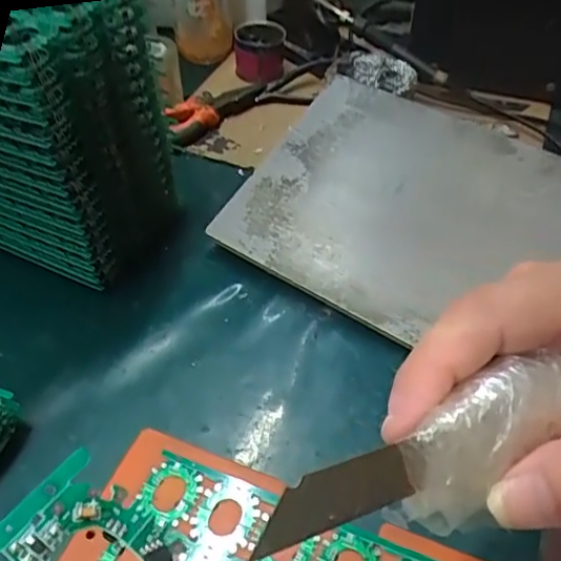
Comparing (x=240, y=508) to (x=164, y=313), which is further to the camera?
(x=164, y=313)

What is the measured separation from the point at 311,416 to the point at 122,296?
0.169m

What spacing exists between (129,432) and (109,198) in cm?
15.7

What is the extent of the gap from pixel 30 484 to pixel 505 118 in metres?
0.530

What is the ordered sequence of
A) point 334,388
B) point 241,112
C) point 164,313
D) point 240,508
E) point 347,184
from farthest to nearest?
1. point 241,112
2. point 347,184
3. point 164,313
4. point 334,388
5. point 240,508

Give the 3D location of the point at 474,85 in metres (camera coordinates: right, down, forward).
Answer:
(0.202, -0.203, 0.608)

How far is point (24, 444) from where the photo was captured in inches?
14.03

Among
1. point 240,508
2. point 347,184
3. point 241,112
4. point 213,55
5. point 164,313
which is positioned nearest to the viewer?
point 240,508

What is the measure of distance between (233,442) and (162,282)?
14.9cm

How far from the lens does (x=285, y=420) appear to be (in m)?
0.364

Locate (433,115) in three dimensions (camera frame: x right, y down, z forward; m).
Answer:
(0.125, -0.135, 0.475)

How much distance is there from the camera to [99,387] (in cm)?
38.1

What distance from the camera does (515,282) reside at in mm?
170

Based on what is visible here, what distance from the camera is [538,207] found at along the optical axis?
43.4 centimetres

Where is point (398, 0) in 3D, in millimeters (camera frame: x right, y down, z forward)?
(125, -297, 618)

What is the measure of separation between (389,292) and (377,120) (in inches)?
6.26

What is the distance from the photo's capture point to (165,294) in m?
0.437

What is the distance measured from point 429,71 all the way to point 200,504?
1.582 feet

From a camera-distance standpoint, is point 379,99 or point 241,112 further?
point 241,112

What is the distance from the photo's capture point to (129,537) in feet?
0.397

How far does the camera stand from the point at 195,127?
22.01 inches

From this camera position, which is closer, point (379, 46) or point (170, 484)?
point (170, 484)

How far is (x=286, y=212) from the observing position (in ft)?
1.484
